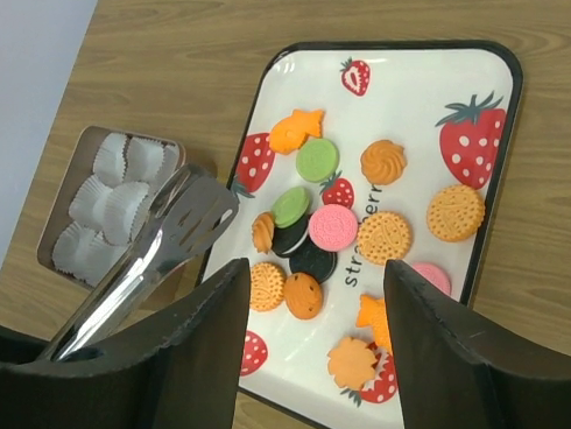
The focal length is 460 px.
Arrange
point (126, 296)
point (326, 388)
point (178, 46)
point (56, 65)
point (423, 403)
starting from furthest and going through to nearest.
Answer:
point (56, 65)
point (178, 46)
point (326, 388)
point (126, 296)
point (423, 403)

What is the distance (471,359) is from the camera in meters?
0.07

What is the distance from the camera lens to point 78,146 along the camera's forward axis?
59.1 cm

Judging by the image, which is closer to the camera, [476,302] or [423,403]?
[423,403]

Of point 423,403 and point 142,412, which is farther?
point 423,403

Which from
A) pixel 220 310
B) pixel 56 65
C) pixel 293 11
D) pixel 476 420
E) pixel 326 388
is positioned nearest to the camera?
pixel 476 420

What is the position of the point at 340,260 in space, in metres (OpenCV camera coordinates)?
(0.051, 0.042, 0.412)

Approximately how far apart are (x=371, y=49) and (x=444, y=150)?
135mm

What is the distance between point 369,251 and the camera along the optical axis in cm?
38.9

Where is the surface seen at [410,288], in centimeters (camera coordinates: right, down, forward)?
(3.3, 2.0, 11.8)

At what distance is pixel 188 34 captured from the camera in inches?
24.21

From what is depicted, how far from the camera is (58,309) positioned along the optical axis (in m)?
0.61

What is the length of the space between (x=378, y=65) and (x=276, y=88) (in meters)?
0.11

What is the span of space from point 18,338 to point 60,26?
1.904ft

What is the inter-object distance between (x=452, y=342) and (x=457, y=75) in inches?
14.50

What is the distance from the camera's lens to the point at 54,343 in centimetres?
34.8

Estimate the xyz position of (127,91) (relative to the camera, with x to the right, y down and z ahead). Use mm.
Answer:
(-217, -169, 651)

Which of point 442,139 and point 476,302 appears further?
point 442,139

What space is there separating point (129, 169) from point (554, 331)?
0.47 meters

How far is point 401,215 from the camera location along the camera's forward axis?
1.283 feet

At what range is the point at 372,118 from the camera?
0.43 m

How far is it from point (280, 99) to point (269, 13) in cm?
12.5

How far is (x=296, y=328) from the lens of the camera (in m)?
0.42
